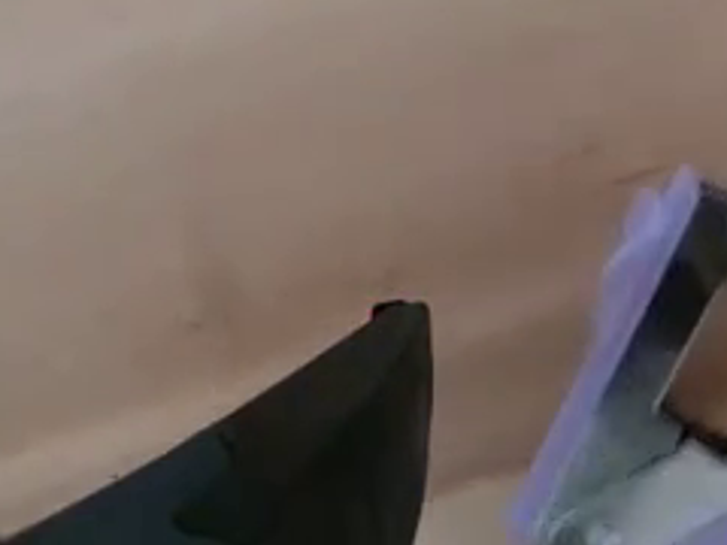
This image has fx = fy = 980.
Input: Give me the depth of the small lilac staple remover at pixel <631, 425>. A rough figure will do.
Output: About 0.13 metres.
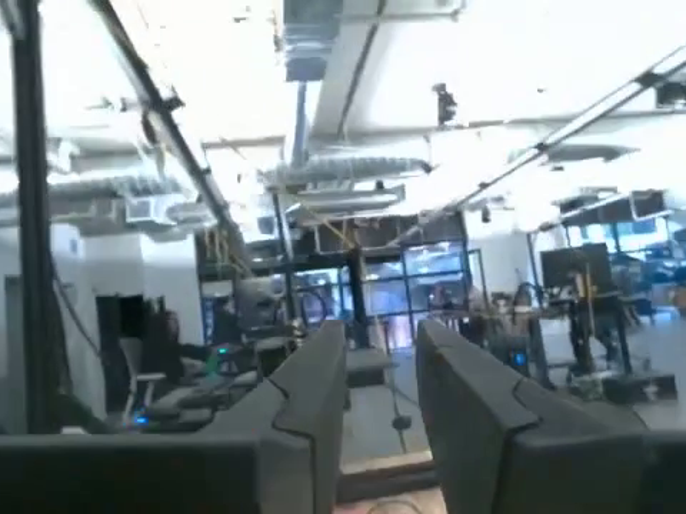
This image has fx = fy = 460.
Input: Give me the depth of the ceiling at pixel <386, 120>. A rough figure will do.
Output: About 4.11 metres.
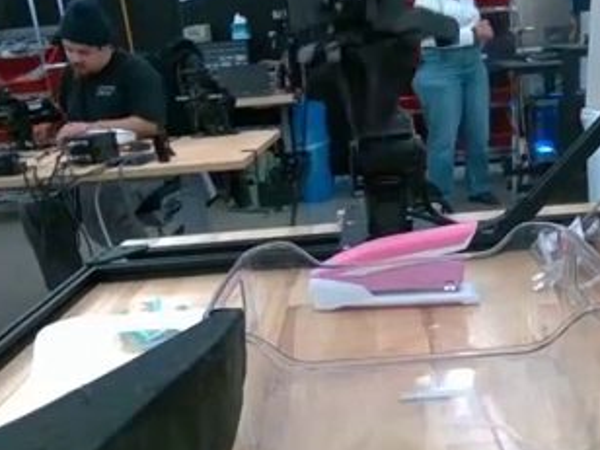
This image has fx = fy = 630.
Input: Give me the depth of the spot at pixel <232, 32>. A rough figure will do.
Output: About 4.29 metres.
